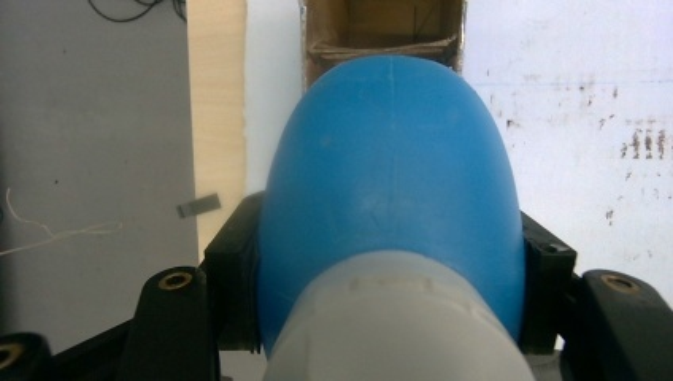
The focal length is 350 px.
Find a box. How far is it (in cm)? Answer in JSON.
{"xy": [351, 27], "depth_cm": 37.7}
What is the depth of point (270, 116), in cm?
42.0
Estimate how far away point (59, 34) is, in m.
1.18
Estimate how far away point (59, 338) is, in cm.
137.2
